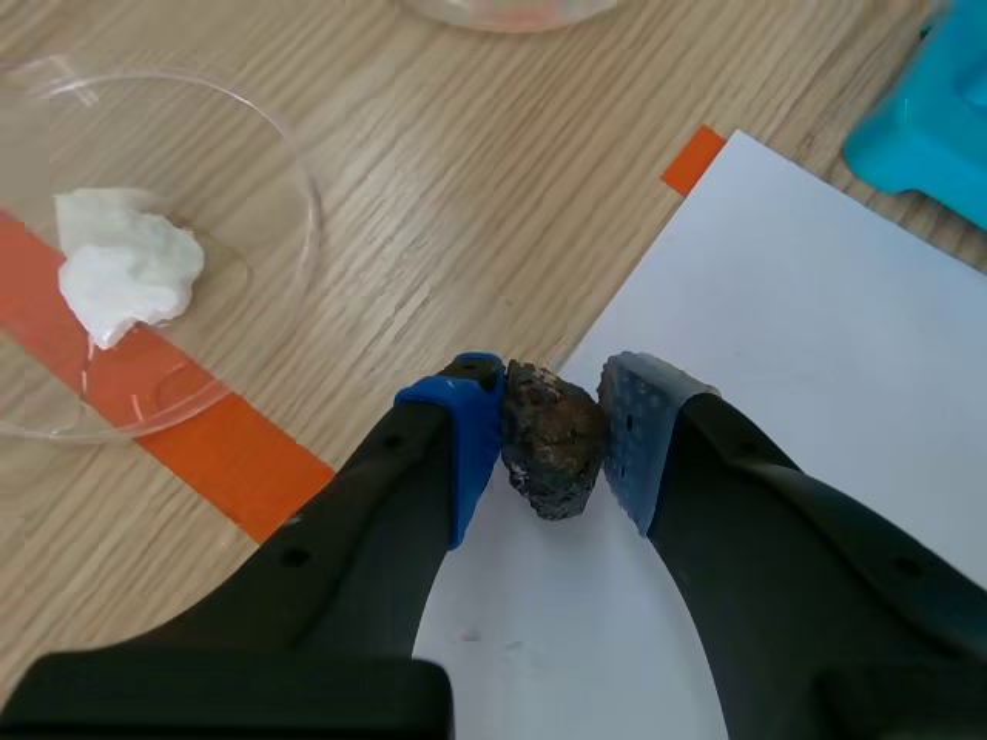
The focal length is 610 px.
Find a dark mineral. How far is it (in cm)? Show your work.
Pixel: (557, 427)
Endpoints: (545, 519), (560, 379)
Apparent size = √((560 − 545)² + (519 − 379)²) = 141 px
True size ≈ 2.8 cm
Distance = focal length × true size ÷ apparent size = 610 × 2.8 ÷ 141 = 12.1 cm
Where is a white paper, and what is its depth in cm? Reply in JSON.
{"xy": [830, 324], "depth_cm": 13.1}
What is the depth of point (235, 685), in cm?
5.1
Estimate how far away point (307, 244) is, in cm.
13.7
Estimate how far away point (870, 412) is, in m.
0.126
